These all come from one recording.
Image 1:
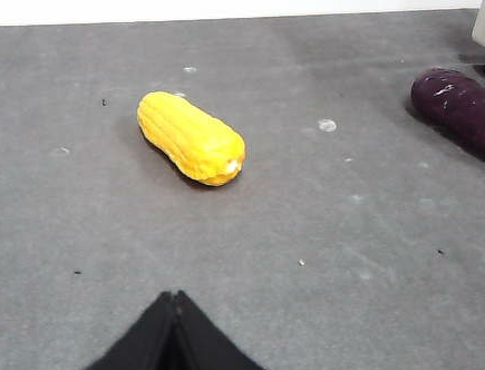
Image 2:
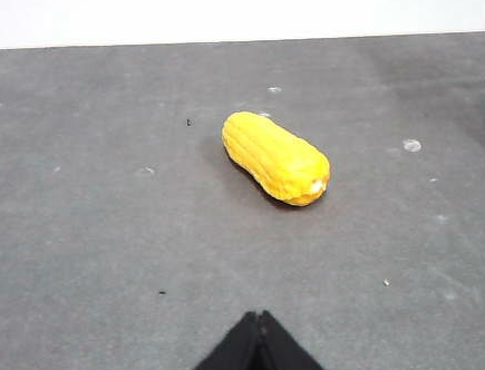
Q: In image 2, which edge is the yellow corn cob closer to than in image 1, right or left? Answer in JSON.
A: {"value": "right"}
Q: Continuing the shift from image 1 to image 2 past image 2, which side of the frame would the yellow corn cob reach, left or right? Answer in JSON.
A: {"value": "right"}
